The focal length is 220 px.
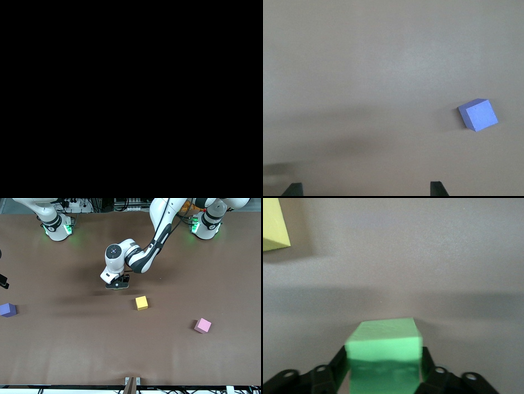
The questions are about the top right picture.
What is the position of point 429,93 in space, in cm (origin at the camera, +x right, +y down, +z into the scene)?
(9.2, -1.0, 57.2)

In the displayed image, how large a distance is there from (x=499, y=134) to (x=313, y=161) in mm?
506

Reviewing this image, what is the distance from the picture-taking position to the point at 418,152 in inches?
22.89

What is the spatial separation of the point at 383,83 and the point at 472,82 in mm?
231

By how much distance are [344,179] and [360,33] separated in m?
0.396

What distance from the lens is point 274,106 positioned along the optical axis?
0.561 m

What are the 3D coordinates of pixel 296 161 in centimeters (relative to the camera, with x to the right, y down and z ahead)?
(-26.8, 17.4, 57.3)

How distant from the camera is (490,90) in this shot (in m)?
0.576

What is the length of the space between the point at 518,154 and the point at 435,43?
1.211 feet

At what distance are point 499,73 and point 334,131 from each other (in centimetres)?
45.9

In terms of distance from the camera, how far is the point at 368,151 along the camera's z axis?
577mm

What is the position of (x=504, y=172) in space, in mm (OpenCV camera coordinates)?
(301, 204, 592)

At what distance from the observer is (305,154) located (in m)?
0.573

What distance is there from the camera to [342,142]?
1.882 feet

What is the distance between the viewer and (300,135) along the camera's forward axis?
56.9cm

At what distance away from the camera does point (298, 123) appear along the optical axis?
1.859ft

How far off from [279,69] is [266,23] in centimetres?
12.2

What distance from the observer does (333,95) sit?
1.852 ft
